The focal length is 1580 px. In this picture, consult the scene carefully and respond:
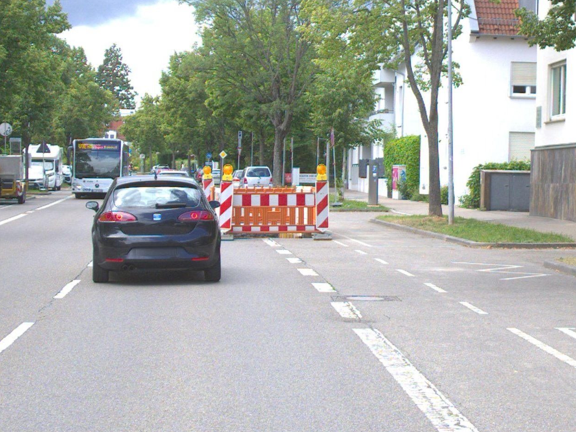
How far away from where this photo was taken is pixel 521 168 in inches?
2290

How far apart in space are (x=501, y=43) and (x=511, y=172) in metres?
8.70

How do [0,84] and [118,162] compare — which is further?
[118,162]

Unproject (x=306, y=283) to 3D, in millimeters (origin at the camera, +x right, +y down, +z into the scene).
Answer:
(257, 913, 21513)

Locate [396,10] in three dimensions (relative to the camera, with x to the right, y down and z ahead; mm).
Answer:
(2819, -5299, 41016)

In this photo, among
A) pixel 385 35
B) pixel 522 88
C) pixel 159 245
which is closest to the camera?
pixel 159 245

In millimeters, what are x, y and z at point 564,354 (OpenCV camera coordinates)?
(2346, 1168, 13429)

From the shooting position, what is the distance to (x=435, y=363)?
12.8m

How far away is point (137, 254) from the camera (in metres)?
20.2

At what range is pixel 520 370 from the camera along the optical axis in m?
12.4

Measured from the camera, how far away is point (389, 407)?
34.0 feet

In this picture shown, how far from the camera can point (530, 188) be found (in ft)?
177

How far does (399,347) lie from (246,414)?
4062mm

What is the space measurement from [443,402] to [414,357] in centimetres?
255

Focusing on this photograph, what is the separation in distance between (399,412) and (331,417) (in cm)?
52

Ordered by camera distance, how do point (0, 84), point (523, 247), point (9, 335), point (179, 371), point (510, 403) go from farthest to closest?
point (0, 84) > point (523, 247) > point (9, 335) > point (179, 371) > point (510, 403)

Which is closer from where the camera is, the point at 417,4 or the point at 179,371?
the point at 179,371

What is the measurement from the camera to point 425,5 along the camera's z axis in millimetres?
42840

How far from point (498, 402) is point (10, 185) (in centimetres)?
5641

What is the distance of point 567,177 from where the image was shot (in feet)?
141

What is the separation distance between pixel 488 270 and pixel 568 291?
4.33 m

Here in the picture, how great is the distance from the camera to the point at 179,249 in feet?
66.3
